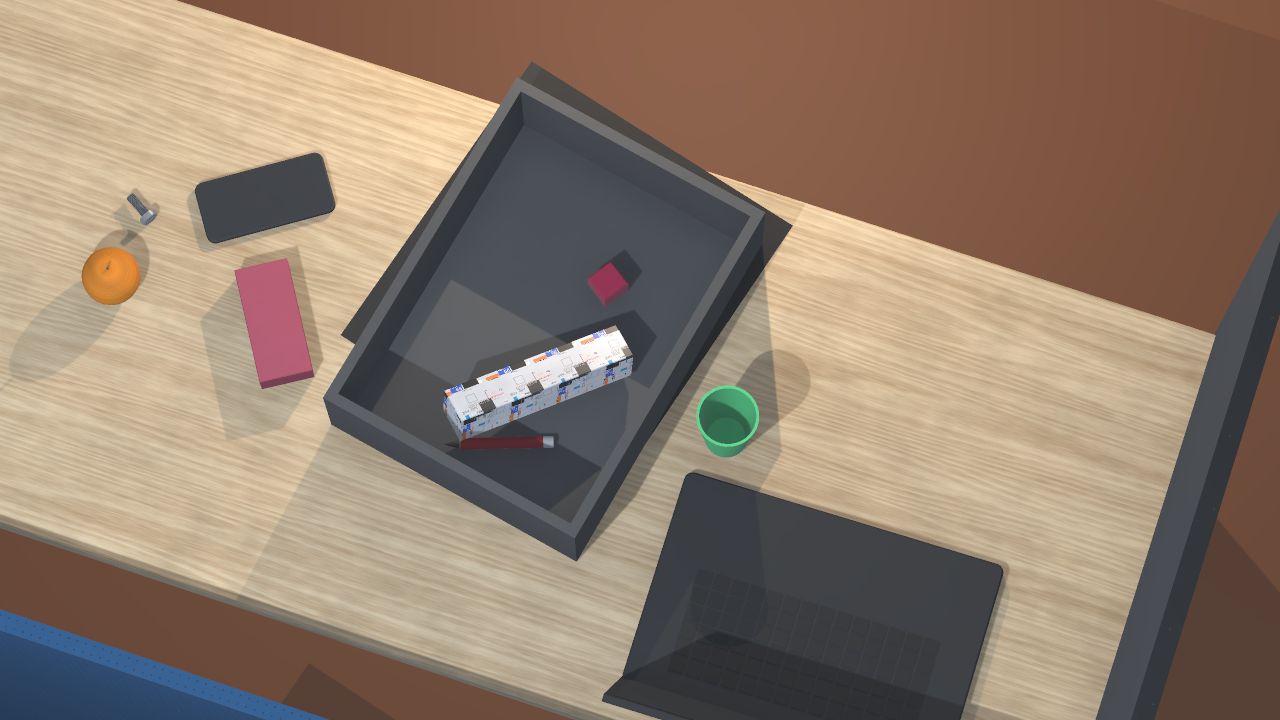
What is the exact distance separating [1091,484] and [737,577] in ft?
1.276

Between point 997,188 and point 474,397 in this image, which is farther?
point 997,188

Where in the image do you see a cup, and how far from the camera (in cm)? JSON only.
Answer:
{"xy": [727, 420], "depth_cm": 442.1}

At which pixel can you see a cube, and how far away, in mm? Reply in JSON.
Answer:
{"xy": [608, 284], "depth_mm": 4427}

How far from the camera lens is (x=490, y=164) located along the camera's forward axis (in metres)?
4.441

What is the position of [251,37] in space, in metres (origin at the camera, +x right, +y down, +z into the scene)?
(-0.422, -0.350, 4.531)

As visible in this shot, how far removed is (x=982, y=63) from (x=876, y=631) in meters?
1.053

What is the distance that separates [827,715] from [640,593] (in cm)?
23.5

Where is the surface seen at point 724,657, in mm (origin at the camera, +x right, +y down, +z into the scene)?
(88, 310, 4349)

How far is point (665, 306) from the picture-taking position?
4453 millimetres

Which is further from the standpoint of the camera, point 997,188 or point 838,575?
point 997,188

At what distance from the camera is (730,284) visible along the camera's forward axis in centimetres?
439.5

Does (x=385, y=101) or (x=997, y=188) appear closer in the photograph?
(x=385, y=101)

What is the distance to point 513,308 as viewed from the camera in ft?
14.607

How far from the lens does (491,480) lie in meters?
4.286

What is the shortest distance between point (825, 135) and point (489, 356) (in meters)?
0.848

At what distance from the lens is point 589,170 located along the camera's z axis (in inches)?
176.77

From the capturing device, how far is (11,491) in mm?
4407

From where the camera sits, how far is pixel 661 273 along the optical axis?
446.2 cm
